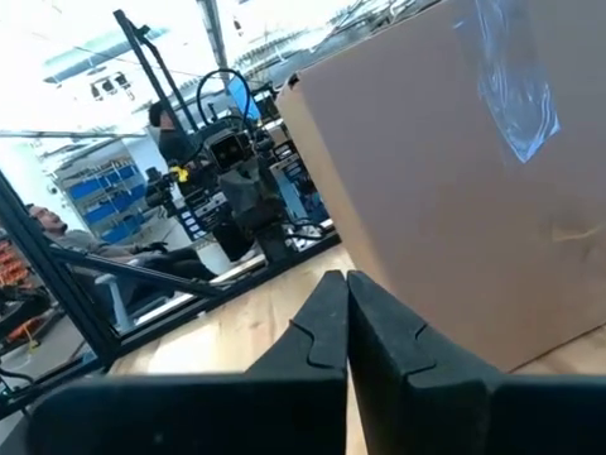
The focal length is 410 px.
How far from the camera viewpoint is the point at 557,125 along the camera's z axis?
0.852ft

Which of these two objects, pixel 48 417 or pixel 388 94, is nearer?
pixel 48 417

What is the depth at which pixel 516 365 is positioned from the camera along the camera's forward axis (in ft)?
0.993

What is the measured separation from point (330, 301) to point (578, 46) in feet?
0.867

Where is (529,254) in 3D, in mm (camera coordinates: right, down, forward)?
(158, 19, 281)

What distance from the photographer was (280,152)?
2.128 feet

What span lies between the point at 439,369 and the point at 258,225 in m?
0.684

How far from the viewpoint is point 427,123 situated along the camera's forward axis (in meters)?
0.251

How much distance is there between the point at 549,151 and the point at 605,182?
0.050 m

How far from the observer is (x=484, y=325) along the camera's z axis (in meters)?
0.290

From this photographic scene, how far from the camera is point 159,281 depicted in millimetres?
767

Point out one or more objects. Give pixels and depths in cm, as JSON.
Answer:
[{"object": "box", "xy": [504, 190], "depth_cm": 26.7}]

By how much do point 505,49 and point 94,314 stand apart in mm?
773

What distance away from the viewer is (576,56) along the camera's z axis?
249mm

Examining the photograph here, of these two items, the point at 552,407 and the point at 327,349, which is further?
the point at 327,349

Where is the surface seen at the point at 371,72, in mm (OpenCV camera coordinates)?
(41, -91, 241)

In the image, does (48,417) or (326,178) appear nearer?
(48,417)

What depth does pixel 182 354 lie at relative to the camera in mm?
640
